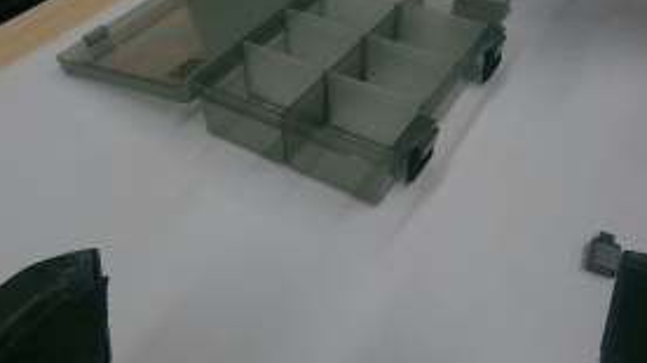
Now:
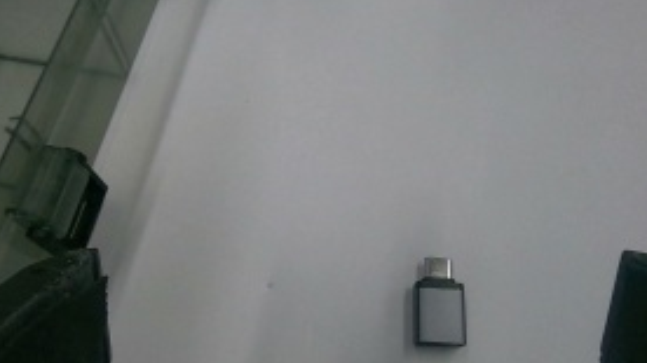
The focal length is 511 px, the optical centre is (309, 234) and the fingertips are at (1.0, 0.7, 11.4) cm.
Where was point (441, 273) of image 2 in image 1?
[609, 240]
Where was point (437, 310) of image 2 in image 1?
[603, 254]
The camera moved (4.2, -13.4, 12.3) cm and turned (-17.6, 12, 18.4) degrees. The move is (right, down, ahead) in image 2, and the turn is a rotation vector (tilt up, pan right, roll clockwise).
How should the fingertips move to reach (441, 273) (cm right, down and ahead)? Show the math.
In image 1: (609, 240)
Lens distortion: small
Without the rotation = (609, 240) rotated by (17.6, -12, -18.4) degrees = (458, 9)
Shift in y = 9 − 273 = -264 px
Pixels from centre = 9 − 234 = -225 px
Depth = (focal length × move down − pixels from centre × move ahead) ÷ shift = (511 × (-13.4) − (-225) × 12.3) ÷ (-264) = (-6847.4 − (-2767.5)) ÷ (-264) = -4079.9 ÷ (-264) = 15.5 cm
Right of the camera = (x − centre x) × depth ÷ focal length = (441 − 309) × 15.5 ÷ 511 = 4.0 cm
Down from the camera = (y − centre y) × depth ÷ focal length = (273 − 234) × 15.5 ÷ 511 = 1.2 cm
Offset = (right, down, depth) − fingertips = (4.0, 1.2, 15.5) − (1.0, 0.7, 11.4) = (3.0, 0.5, 4.1) cm
Would the fingertips close on that exact spot? no
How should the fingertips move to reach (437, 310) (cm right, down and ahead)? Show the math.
In image 1: (603, 254)
Lens distortion: small
Without the rotation = (603, 254) rotated by (17.6, -12, -18.4) degrees = (455, 25)
Shift in y = 25 − 310 = -285 px
Pixels from centre = 25 − 234 = -209 px
Depth = (focal length × move down − pixels from centre × move ahead) ÷ shift = (511 × (-13.4) − (-209) × 12.3) ÷ (-285) = (-6847.4 − (-2570.7)) ÷ (-285) = -4276.7 ÷ (-285) = 15.0 cm
Right of the camera = (x − centre x) × depth ÷ focal length = (437 − 309) × 15.0 ÷ 511 = 3.8 cm
Down from the camera = (y − centre y) × depth ÷ focal length = (310 − 234) × 15.0 ÷ 511 = 2.2 cm
Offset = (right, down, depth) − fingertips = (3.8, 2.2, 15.0) − (1.0, 0.7, 11.4) = (2.8, 1.5, 3.6) cm
Would the fingertips close on that exact spot? no
